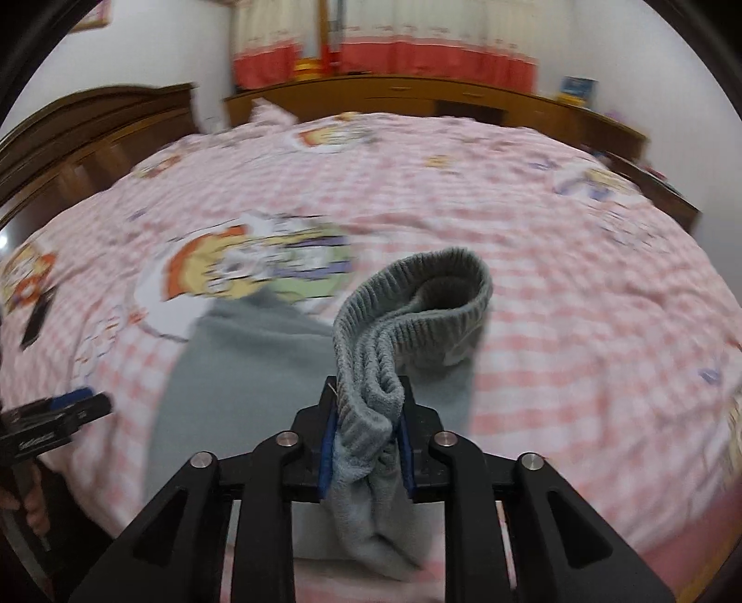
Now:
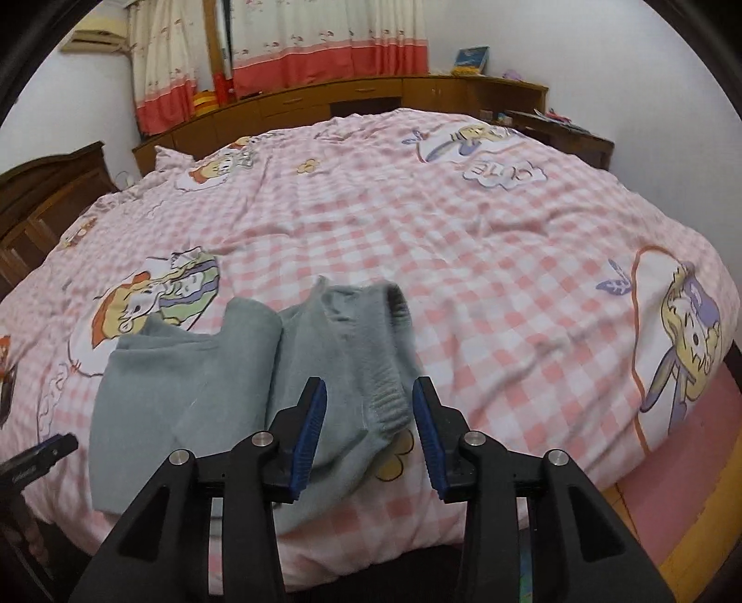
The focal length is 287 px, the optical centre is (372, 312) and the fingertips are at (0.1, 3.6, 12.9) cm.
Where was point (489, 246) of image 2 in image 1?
[625, 307]
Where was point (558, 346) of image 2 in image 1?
[668, 421]
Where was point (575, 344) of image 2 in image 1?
[679, 422]
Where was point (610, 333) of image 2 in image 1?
[701, 418]
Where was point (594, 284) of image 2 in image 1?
[696, 368]
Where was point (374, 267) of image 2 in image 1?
[530, 299]
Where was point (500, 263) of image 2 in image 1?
[635, 327]
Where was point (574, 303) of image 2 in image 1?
[682, 383]
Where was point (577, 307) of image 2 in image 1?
[683, 387]
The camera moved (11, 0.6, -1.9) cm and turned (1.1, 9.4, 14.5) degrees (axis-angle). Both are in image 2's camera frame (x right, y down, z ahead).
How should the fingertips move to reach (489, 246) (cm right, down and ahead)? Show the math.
In image 1: (625, 307)
Lens distortion: too large to triangulate
Depth by eye ≈ 31.0 cm
Right of the camera ≈ 13.8 cm
Down from the camera ≈ -7.7 cm
Offset = (right, down, depth) - fingertips = (13.8, -7.7, 31.0) - (0.1, 3.6, 12.9) = (13.7, -11.3, 18.1) cm
Would closing now pinch that exact spot? no
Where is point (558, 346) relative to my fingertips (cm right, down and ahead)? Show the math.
In image 1: (668, 421)
Lens distortion: too large to triangulate
Depth by eye ≈ 19.5 cm
Right of the camera ≈ 15.0 cm
Down from the camera ≈ 2.8 cm
Offset = (right, down, depth) - fingertips = (15.0, 2.8, 19.5) - (0.1, 3.6, 12.9) = (14.9, -0.8, 6.6) cm
Would closing now pinch that exact spot? no
